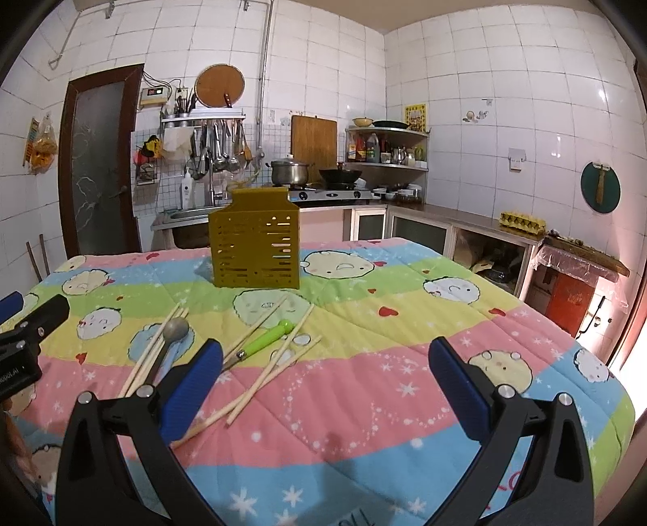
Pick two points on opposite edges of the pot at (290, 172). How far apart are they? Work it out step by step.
Physical span ≈ 22.9 cm
Opposite edges: (271, 169), (307, 170)
Span in the image = √((307 - 271)² + (170 - 169)²) = 36 px
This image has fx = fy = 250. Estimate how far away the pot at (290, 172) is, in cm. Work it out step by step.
Distance from the camera = focal length · physical span / span in the image = 250 · 22.9 / 36 = 159.0 cm
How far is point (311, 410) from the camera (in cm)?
18.7
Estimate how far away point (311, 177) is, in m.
1.81
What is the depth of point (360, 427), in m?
0.17
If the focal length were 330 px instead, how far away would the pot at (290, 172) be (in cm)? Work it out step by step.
Distance from the camera = focal length · physical span / span in the image = 330 · 22.9 / 36 = 209.9 cm
